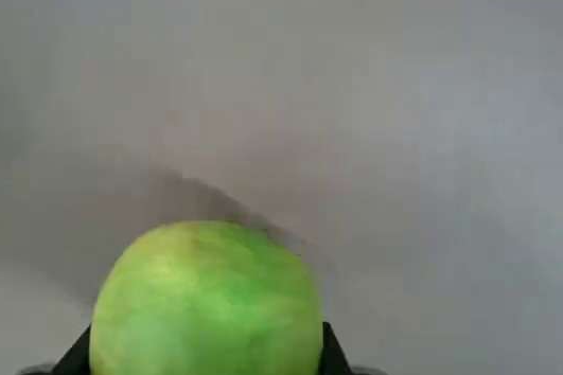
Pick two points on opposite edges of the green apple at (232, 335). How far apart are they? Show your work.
Actual size ≈ 6.8 cm
Edge pixels: (91, 335), (321, 335)
Size in the image = 321 - 91 = 230 px
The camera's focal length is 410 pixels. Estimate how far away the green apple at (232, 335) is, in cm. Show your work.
Distance from the camera = focal length × actual size / size in the image = 410 × 6.8 / 230 = 12.1 cm
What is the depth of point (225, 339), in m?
0.117
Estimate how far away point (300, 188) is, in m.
0.176
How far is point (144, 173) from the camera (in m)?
0.178
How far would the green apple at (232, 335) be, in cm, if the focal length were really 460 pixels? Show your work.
Distance from the camera = focal length × actual size / size in the image = 460 × 6.8 / 230 = 13.6 cm
